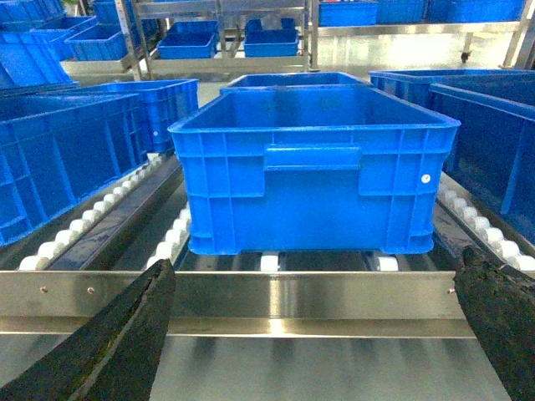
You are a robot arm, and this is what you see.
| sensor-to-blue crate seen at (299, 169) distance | 36 cm |
